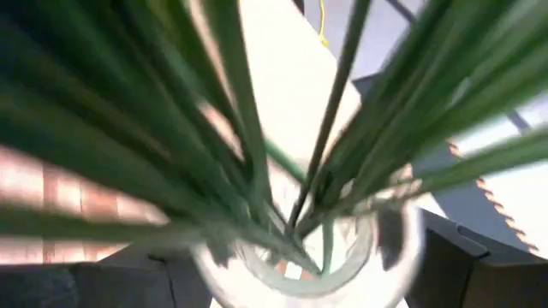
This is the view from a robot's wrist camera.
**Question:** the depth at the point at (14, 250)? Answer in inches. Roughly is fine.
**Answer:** 12 in

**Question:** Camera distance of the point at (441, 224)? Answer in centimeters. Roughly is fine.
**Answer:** 7 cm

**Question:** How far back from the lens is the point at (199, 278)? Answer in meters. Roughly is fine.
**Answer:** 0.08 m

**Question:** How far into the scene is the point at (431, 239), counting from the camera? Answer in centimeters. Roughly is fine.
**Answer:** 7 cm

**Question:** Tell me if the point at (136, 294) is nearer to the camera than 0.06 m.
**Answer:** Yes

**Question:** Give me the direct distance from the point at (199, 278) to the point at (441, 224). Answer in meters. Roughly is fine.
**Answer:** 0.07 m

